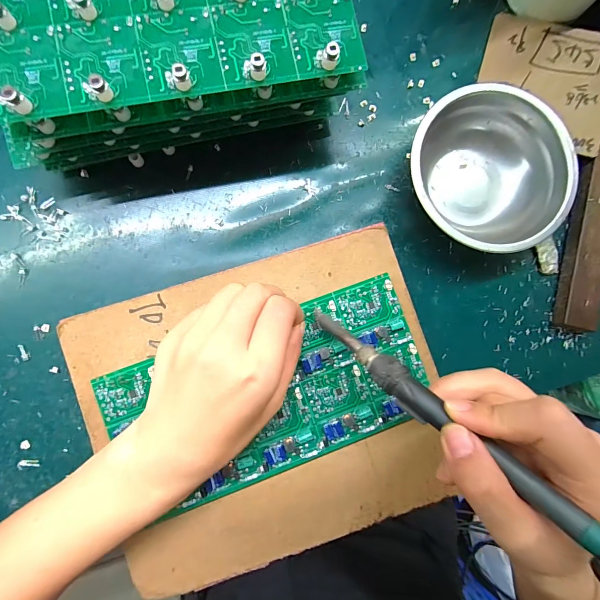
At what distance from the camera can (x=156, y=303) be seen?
24.8 cm

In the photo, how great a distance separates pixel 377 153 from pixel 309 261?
0.12 meters

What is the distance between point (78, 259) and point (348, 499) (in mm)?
279

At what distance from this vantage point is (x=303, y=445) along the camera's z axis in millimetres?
236

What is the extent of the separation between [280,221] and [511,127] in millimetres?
200

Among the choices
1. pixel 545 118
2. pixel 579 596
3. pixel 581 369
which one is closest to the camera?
pixel 579 596

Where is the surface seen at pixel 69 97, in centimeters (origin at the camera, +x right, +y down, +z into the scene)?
(-13.4, -11.8, 19.2)

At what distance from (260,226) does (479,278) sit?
19.4 cm

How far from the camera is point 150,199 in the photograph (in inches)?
10.64

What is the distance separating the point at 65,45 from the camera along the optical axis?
0.636ft

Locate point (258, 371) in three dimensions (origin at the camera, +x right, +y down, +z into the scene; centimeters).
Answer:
(-2.1, 3.5, 16.3)

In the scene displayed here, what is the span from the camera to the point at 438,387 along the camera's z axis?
0.19 metres

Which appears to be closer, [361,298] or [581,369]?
[361,298]

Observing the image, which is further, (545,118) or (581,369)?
(581,369)

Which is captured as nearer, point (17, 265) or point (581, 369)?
point (17, 265)

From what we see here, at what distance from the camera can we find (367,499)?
0.25 m

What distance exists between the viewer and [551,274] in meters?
0.29

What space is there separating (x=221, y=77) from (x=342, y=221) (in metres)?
0.13

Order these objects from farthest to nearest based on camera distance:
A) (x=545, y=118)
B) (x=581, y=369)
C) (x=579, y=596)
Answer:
(x=581, y=369), (x=545, y=118), (x=579, y=596)

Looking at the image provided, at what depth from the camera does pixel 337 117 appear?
285 mm

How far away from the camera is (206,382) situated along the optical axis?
16.6cm

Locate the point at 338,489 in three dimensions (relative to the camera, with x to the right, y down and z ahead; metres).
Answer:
(0.029, 0.143, 0.248)

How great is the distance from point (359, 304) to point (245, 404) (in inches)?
4.67
